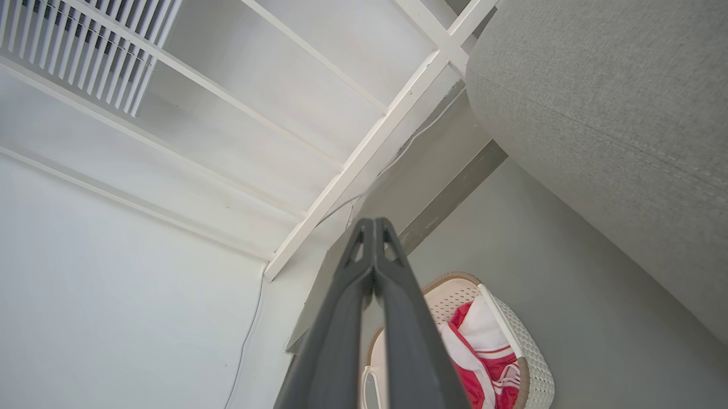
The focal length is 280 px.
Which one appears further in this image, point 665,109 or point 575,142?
point 575,142

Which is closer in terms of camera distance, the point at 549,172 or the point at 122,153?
the point at 549,172

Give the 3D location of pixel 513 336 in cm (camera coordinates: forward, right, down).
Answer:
(36.4, 20.0, 17.7)

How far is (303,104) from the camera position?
909 mm

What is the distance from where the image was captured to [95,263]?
2.316ft

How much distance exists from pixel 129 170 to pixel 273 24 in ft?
1.918

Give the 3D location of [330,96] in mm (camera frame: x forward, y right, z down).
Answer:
(909, -107, -349)

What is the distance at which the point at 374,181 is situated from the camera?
100.8cm

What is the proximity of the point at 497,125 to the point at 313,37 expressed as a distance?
68.2cm

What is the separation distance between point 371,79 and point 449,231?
0.548 metres

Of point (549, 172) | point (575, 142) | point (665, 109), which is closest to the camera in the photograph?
point (665, 109)

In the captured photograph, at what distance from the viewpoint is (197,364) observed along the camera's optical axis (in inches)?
31.72

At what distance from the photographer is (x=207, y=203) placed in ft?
2.852

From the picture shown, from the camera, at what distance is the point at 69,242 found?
0.681 metres

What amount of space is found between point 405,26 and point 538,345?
0.873 m

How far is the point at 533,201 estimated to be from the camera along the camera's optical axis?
1.829 ft

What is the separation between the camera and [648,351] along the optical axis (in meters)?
0.332

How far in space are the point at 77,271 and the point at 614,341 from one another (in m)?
1.127

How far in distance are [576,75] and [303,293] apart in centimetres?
98.5

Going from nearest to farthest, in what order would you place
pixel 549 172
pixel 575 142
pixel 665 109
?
pixel 665 109 < pixel 575 142 < pixel 549 172

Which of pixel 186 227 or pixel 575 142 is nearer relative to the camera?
pixel 575 142

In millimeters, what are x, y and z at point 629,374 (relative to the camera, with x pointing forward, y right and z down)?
(337, 343, 221)

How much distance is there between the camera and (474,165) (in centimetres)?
66.2
